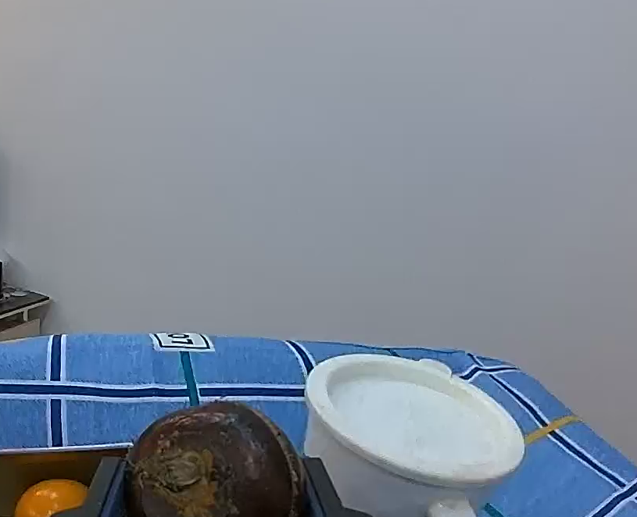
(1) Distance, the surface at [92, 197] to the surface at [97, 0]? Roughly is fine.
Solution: approximately 643 mm
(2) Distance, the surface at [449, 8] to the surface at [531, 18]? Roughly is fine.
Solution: approximately 195 mm
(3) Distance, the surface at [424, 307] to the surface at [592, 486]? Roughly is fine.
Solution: approximately 863 mm
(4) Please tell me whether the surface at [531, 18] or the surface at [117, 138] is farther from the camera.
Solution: the surface at [117, 138]
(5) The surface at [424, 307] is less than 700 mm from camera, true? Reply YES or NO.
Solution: NO
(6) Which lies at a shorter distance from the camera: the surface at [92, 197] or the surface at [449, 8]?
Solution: the surface at [449, 8]
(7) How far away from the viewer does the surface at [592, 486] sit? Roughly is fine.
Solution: approximately 239 mm
